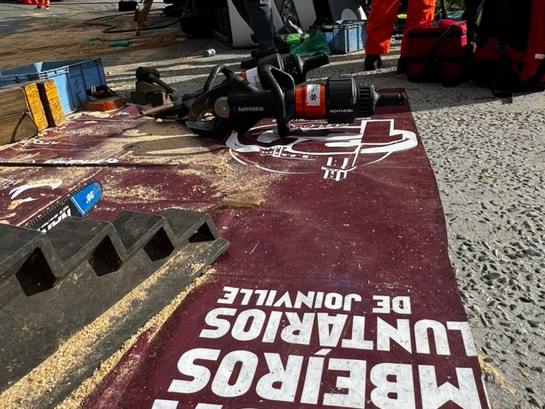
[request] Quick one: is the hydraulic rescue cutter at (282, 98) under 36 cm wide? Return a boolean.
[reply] True
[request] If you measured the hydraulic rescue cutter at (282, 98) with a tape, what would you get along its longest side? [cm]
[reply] 71
